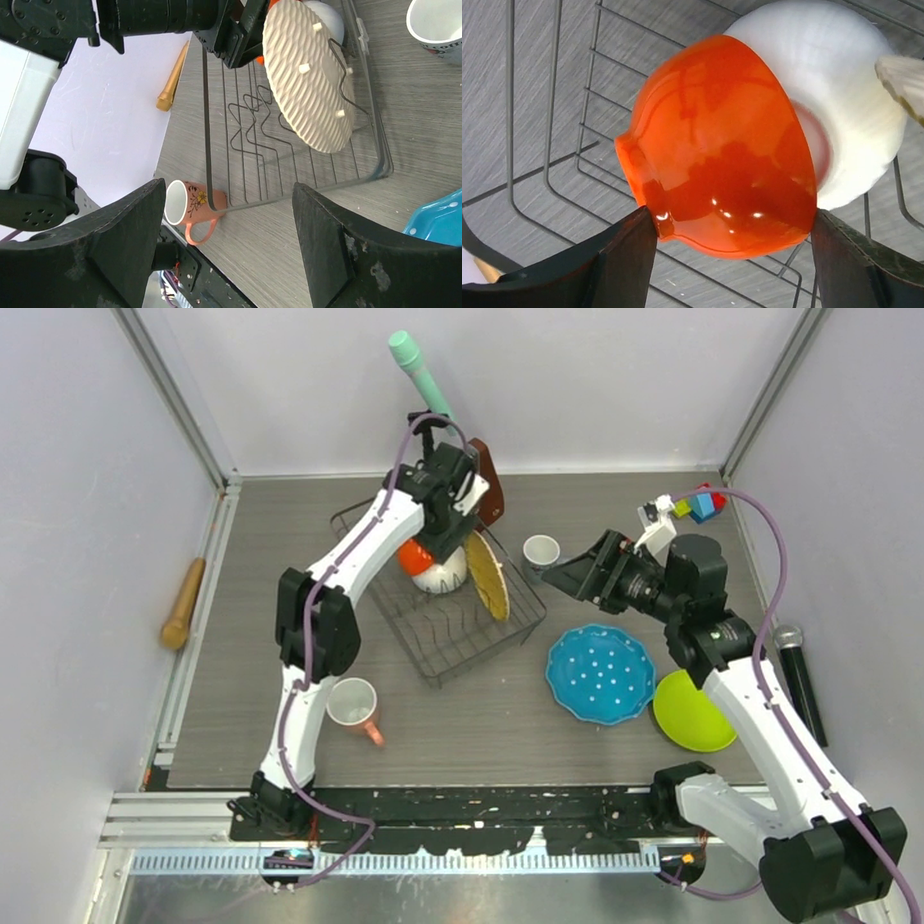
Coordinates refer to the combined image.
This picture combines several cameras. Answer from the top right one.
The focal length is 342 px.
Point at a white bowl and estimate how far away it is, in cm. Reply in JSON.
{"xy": [834, 74], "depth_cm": 14.3}
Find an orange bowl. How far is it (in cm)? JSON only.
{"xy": [719, 152], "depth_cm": 11.7}
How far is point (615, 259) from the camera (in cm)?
9.5
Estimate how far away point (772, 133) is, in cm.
11.8
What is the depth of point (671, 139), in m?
0.122
